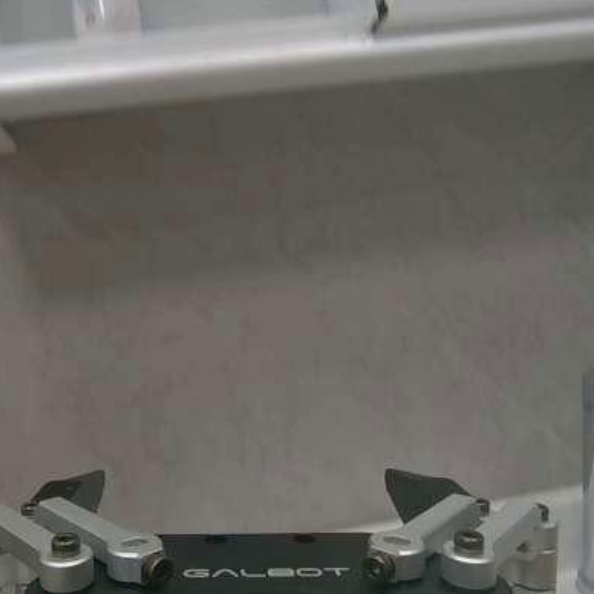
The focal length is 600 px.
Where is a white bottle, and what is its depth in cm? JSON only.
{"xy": [106, 2], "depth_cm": 39.8}
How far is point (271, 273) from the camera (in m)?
0.515
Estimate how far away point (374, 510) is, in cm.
54.7
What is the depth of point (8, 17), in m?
0.470
